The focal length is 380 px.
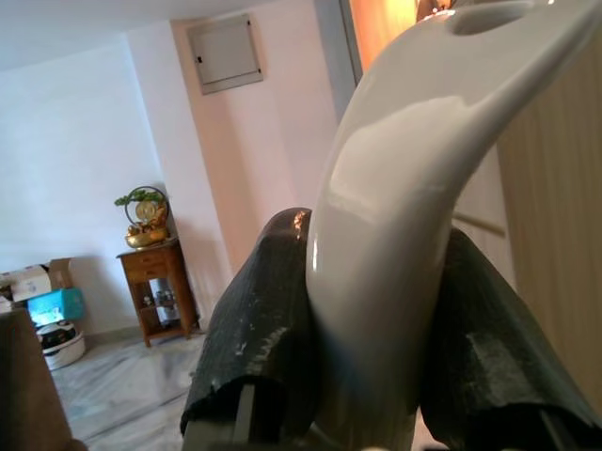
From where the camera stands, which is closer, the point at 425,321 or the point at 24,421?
the point at 425,321

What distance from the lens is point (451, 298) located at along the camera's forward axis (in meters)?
0.061

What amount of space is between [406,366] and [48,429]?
1.231 metres

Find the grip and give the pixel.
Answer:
(395, 234)

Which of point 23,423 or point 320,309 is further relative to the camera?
point 23,423

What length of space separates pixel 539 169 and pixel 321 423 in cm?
89.0

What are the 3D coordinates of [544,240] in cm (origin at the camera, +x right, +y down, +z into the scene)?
(51.1, 4.1, 79.5)

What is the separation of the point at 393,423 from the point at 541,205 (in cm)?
87.6

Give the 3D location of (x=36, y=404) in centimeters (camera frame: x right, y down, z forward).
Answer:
(-65.4, 45.6, 94.2)

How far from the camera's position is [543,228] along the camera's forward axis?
2.602 feet

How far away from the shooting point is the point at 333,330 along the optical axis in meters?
0.061

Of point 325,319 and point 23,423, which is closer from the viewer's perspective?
point 325,319

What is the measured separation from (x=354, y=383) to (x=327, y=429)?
0.034 feet

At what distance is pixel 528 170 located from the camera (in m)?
0.792

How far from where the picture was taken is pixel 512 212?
820mm

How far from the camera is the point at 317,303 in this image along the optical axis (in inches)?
2.47

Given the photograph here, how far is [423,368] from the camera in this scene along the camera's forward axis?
6.4 centimetres

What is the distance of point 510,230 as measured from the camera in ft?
2.715
